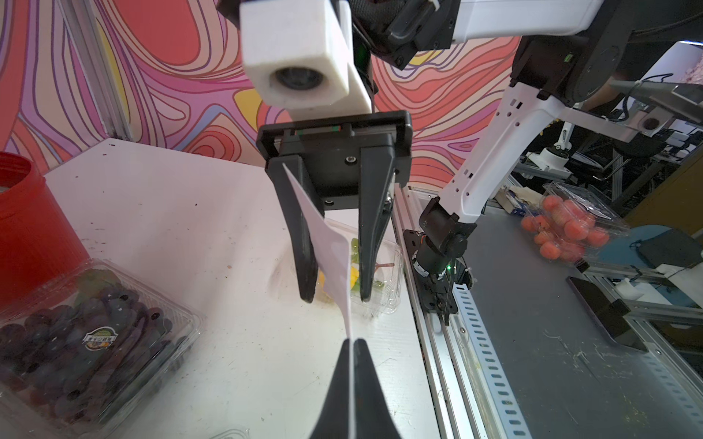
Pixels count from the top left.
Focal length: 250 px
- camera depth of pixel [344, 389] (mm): 69
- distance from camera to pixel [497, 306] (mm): 493
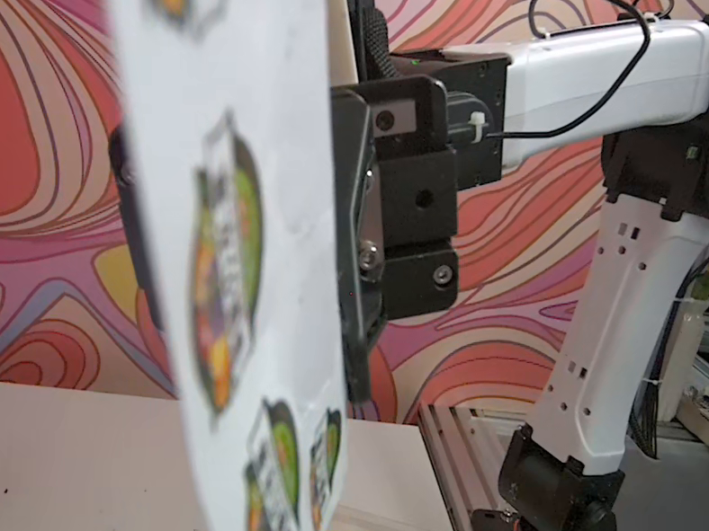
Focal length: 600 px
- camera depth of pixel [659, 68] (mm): 362
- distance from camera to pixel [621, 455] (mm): 480
